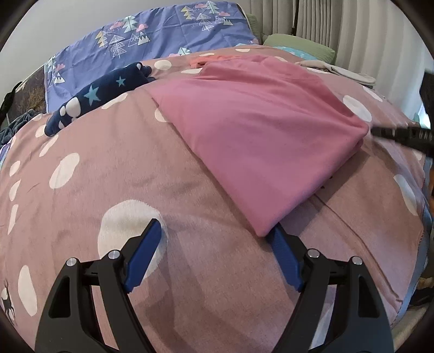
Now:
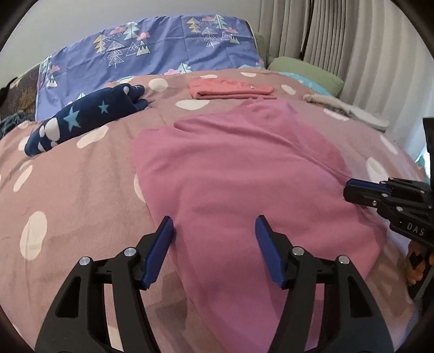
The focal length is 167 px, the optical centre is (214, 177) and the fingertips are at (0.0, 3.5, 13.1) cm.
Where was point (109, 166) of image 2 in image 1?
[135, 112]
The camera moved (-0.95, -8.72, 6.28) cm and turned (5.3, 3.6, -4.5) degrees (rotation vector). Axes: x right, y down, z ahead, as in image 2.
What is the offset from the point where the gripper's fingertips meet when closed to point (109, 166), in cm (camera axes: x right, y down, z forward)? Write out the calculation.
Same point in image 1: (135, 112)
Lens distortion: too large to triangulate
Depth by eye ≈ 18.0 cm
Right of the camera ≈ -13.1 cm
Down from the camera ≈ -1.3 cm
Offset = (right, down, depth) − fingertips = (-13.1, -1.3, 18.0) − (0.0, 3.5, 13.1) = (-13.1, -4.8, 4.9) cm
Between the fingers? no
